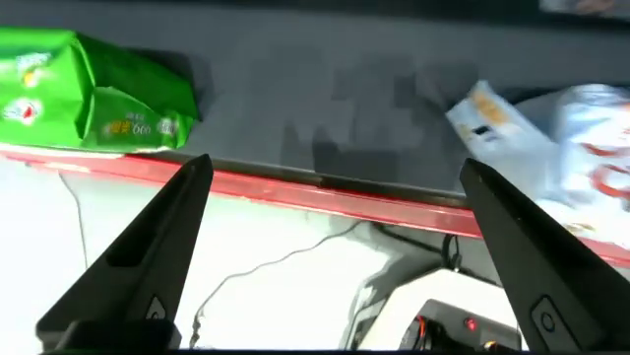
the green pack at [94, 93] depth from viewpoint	7.2 in
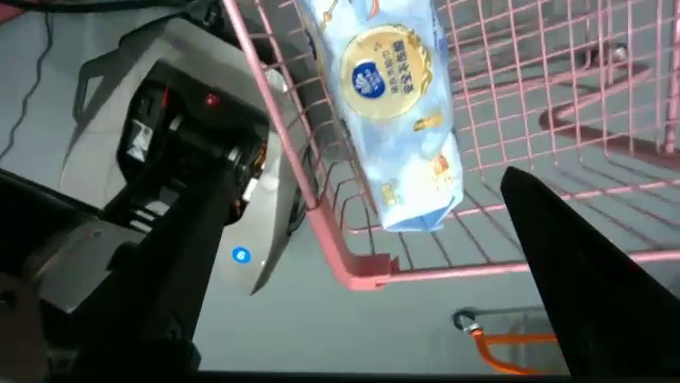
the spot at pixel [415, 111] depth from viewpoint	9.0 in
